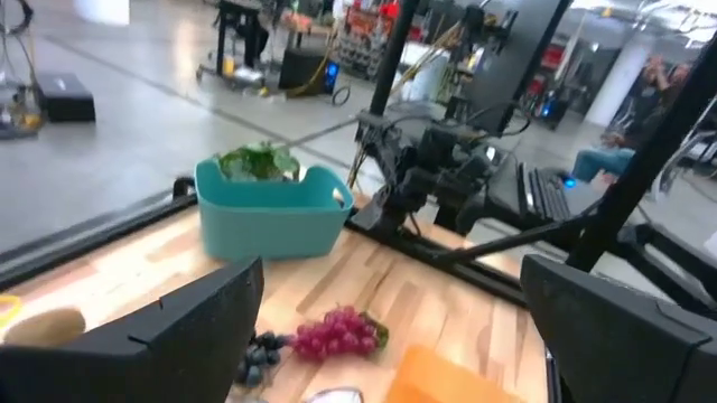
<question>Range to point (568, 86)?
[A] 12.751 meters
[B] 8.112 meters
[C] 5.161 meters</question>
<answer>[C]</answer>
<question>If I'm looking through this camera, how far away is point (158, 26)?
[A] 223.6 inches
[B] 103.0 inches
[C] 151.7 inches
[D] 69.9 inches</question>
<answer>[A]</answer>
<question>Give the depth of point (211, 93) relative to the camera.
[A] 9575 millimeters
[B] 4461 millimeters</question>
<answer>[B]</answer>
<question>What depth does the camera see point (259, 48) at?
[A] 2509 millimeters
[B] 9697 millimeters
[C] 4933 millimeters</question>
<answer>[C]</answer>
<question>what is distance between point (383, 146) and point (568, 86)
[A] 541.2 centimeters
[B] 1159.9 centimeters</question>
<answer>[A]</answer>
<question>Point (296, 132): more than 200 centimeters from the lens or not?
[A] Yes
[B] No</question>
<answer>[A]</answer>
